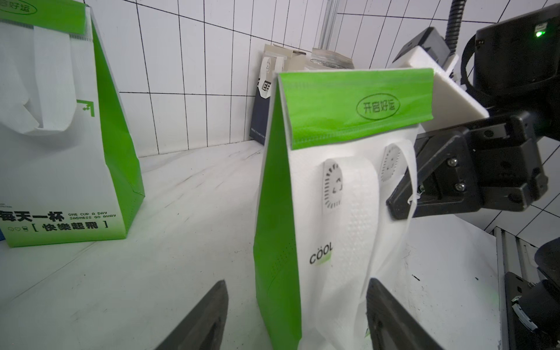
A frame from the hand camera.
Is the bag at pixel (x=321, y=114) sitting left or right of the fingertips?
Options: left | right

right

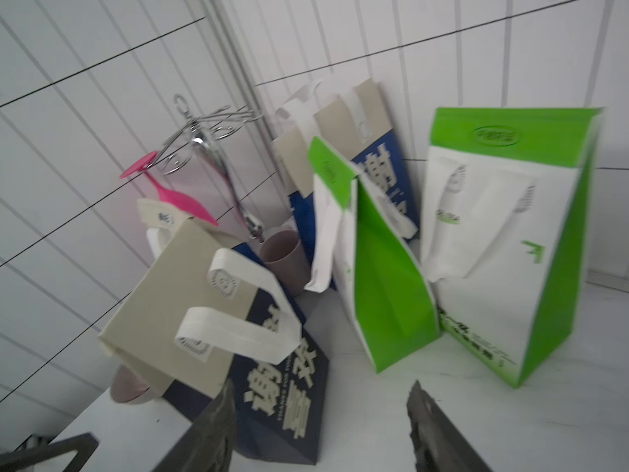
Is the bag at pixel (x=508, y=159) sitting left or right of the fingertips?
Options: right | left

right

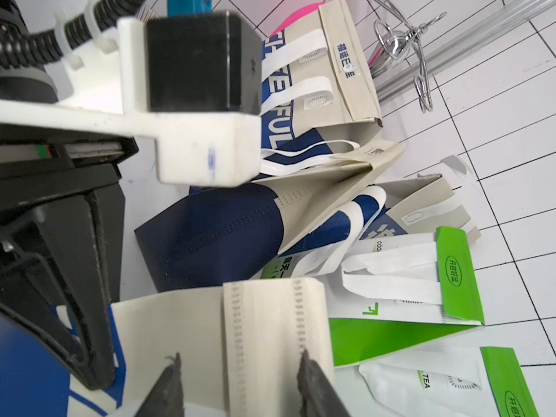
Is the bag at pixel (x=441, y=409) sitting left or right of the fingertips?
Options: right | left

right

